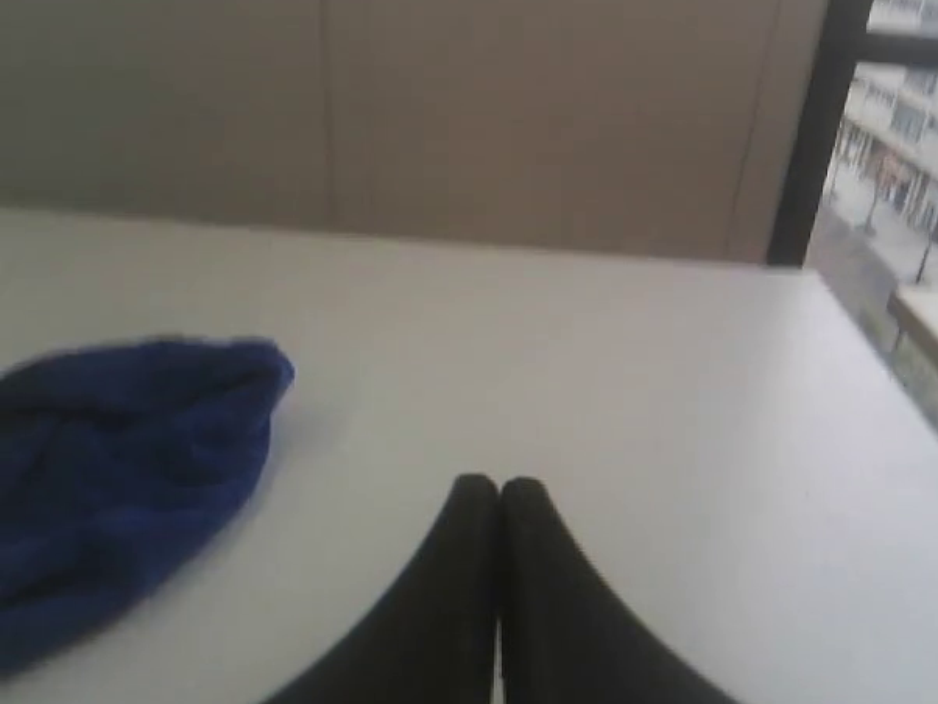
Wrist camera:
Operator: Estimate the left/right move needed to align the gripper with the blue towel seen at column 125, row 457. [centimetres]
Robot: 18.5 cm to the left
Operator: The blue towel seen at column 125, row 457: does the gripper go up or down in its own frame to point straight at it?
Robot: down
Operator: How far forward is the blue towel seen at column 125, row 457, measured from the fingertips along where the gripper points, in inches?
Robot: 9.7 in
